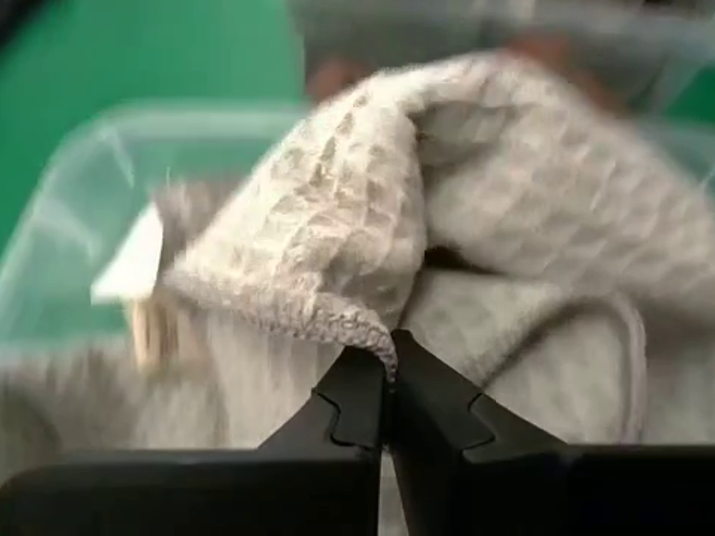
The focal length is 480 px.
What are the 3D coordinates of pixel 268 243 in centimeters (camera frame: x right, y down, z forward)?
(-2.1, -0.6, 11.2)

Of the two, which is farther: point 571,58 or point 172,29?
point 172,29

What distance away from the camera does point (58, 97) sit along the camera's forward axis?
1.322 feet

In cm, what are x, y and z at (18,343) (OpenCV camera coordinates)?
(-20.3, 4.5, 27.6)

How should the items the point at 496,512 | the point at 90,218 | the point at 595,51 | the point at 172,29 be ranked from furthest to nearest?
the point at 172,29 → the point at 90,218 → the point at 595,51 → the point at 496,512

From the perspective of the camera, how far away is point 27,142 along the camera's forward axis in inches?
14.63

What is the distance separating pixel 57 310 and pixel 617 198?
30.5 cm

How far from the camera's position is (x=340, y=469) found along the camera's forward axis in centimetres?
3.4

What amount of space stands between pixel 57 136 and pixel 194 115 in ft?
0.365

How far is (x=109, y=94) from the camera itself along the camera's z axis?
40.9 centimetres

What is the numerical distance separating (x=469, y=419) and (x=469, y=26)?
23.2 cm

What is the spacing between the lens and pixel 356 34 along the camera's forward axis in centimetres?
25.6

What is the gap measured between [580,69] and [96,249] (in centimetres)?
31.5

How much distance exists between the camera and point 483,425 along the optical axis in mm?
65

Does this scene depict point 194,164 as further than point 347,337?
Yes

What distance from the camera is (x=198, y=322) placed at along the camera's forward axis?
15.7 cm

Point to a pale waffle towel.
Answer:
[449,194]

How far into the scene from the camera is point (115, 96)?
408 millimetres
